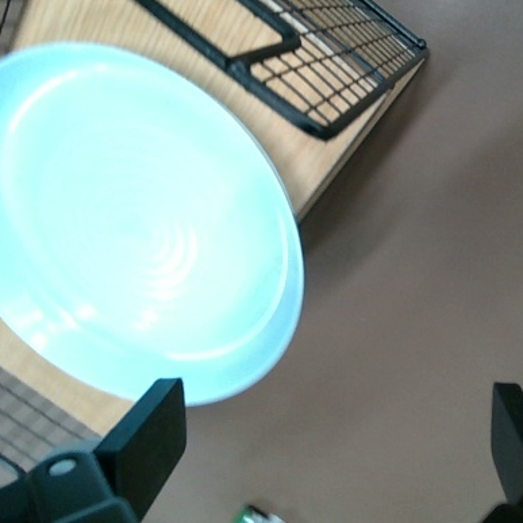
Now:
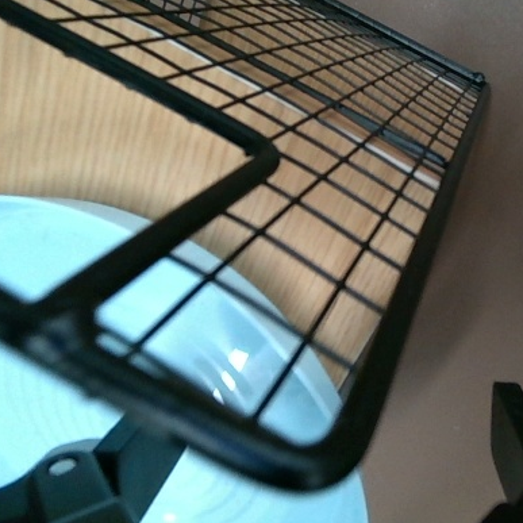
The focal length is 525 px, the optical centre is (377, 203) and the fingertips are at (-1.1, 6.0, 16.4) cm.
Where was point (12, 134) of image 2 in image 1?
[101, 10]
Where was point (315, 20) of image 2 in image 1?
out of view
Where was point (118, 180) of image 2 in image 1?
[172, 52]
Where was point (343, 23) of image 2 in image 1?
out of view
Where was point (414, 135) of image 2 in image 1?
[368, 61]
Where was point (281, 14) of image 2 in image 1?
out of view
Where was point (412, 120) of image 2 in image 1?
[368, 53]
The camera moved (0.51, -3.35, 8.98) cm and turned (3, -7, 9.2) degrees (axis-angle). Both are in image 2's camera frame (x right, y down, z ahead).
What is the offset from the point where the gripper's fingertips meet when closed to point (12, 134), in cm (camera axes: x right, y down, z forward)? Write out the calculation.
In image 1: (101, 10)
Lens distortion: small
Without the rotation = (101, 10) rotated by (-3, 7, -9.2) degrees = (159, 88)
Shift in x = 159 − 12 = 147 px
Pixels from centre = 159 − 377 = -218 px
Depth = (focal length × move right − pixels from centre × move ahead) / shift = (525 × 0.51 − (-218) × 8.98) / 147 = (267.75 − (-1957.64)) / 147 = 2225.39 / 147 = 15.1 cm
Right of the camera = (x − centre x) × depth / focal length = (12 − 377) × 15.1 / 525 = -10.5 cm
Down from the camera = (y − centre y) × depth / focal length = (134 − 203) × 15.1 / 525 = -2.0 cm
From the fingertips = (right, down, depth) − fingertips = (-10.5, -2.0, 15.1) − (-1.1, 6.0, 16.4) = (-9.4, -8.0, -1.3) cm
Is that point where the fingertips would close? no
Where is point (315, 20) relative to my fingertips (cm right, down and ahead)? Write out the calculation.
In image 1: out of view, so can't triangulate
Estimated depth ≈ 25.1 cm
Right of the camera = (x − centre x) × depth / focal length = (315 − 377) × 25.1 / 525 = -3.0 cm
Down from the camera = (y − centre y) × depth / focal length = (20 − 203) × 25.1 / 525 = -8.7 cm
From the fingertips = (right, down, depth) − fingertips = (-3.0, -8.7, 25.1) − (-1.1, 6.0, 16.4) = (-1.9, -14.7, 8.7) cm
Is that point where the fingertips would close? no
